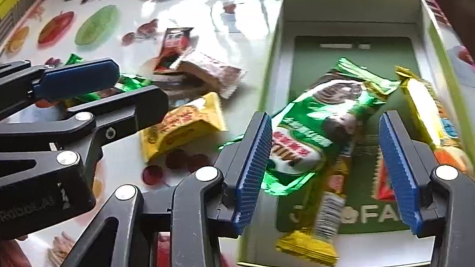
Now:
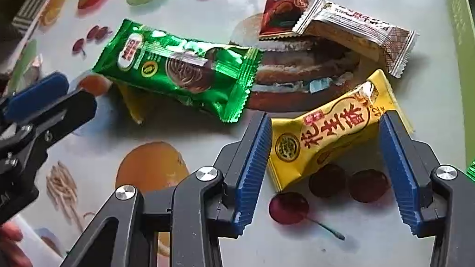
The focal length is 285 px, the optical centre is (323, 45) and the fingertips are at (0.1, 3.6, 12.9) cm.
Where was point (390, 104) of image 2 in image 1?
[213, 112]
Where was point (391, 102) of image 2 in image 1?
[214, 112]
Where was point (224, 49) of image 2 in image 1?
[130, 78]
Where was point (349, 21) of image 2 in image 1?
[201, 61]
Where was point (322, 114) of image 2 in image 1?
[171, 115]
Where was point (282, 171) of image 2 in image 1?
[149, 149]
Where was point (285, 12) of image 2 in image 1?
[170, 56]
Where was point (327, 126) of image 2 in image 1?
[172, 121]
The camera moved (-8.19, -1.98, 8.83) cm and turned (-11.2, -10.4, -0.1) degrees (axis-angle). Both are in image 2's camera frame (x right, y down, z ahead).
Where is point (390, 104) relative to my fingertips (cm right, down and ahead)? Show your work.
In image 1: (213, 112)
Lens distortion: too large to triangulate
Depth by eye ≈ 14.2 cm
Right of the camera ≈ 3.5 cm
Down from the camera ≈ 3.1 cm
Offset = (right, down, depth) - fingertips = (3.5, 3.1, 14.2) - (0.1, 3.6, 12.9) = (3.4, -0.5, 1.3) cm
Between the fingers? maybe
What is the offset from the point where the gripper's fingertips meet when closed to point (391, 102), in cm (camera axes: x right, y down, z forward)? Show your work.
In image 1: (214, 112)
Lens distortion: too large to triangulate
Depth by eye ≈ 14.3 cm
Right of the camera ≈ 3.5 cm
Down from the camera ≈ 3.0 cm
Offset = (right, down, depth) - fingertips = (3.5, 3.0, 14.3) - (0.1, 3.6, 12.9) = (3.4, -0.6, 1.4) cm
Between the fingers? maybe
